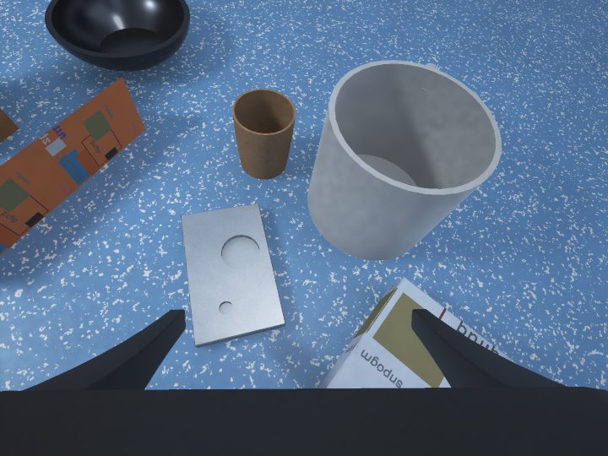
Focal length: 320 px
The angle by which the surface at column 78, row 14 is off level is 53 deg.
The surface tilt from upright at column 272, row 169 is 4 deg.
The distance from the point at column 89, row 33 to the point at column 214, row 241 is 8 inches.
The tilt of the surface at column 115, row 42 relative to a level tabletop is 0 deg.
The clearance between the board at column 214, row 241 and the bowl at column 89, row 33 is 5 inches.
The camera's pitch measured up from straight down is 27 deg.
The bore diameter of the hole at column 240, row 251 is 1 inch.
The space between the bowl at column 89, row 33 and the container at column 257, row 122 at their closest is 3 inches.
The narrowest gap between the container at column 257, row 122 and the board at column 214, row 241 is 1 inch.
